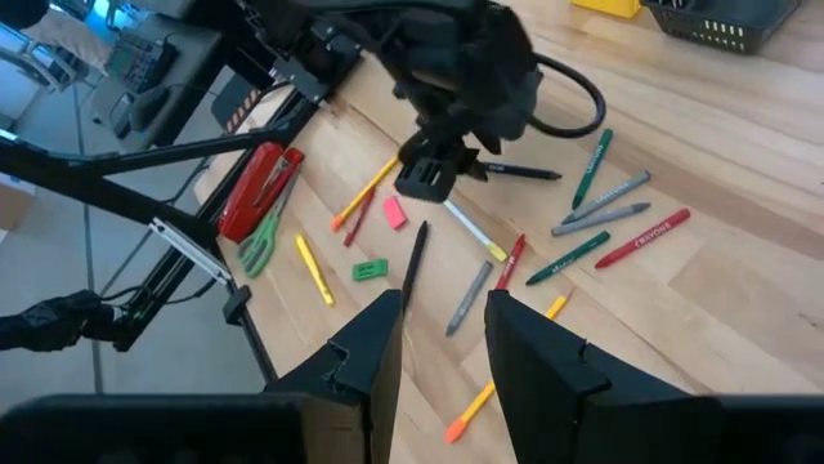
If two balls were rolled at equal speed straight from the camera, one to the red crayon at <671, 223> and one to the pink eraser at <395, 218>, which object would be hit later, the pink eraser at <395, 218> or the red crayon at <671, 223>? The pink eraser
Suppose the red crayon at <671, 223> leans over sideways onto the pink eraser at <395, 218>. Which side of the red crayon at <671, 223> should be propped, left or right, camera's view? Left
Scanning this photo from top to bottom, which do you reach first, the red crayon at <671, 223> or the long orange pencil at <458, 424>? The red crayon
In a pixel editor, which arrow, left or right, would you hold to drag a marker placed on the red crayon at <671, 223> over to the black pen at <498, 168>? Left
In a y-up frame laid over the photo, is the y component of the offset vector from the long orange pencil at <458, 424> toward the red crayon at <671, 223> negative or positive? Positive
